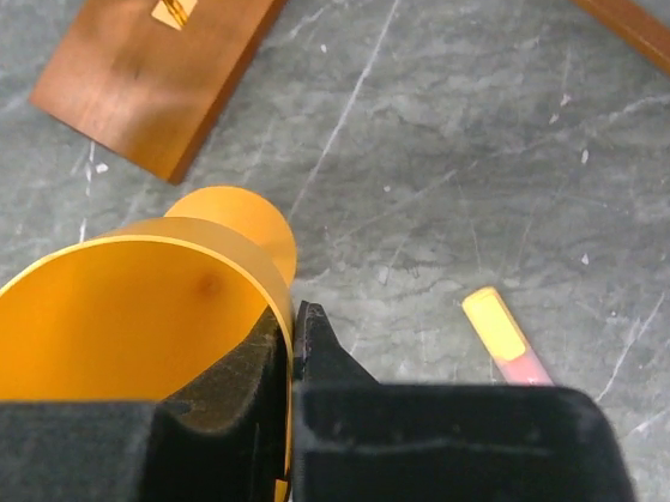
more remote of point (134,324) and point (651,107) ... point (651,107)
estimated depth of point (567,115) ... 0.343 m
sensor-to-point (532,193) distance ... 0.340 m
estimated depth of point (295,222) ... 0.349 m
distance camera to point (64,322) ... 0.145 m
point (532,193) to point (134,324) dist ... 0.264 m
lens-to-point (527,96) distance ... 0.346 m
